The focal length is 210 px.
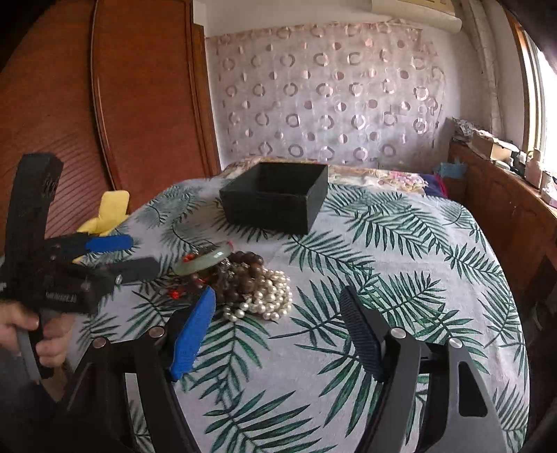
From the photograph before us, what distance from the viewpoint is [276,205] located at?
10.54 inches

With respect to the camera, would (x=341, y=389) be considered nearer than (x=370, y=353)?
No

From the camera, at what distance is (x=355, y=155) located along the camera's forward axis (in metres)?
1.921

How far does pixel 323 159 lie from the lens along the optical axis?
6.740 ft

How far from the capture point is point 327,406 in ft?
0.370

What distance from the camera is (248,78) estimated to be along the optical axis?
1.754 meters

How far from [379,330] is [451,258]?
0.741 ft

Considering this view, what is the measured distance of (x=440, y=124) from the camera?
4.572 ft

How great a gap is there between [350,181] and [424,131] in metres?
1.212

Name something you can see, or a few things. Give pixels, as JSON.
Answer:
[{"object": "white pearl strand", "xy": [268, 300]}]

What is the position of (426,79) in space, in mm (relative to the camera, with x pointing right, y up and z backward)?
(1364, 1413, -1202)

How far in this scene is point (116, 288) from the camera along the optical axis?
0.736 feet

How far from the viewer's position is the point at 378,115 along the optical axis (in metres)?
1.614

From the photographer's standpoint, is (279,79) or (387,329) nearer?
(387,329)

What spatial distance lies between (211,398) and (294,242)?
0.657ft

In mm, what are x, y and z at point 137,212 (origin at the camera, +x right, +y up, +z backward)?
(-314, 50, -407)

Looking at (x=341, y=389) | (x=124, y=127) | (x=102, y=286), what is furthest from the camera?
(x=124, y=127)

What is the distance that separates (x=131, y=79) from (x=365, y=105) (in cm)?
185.6
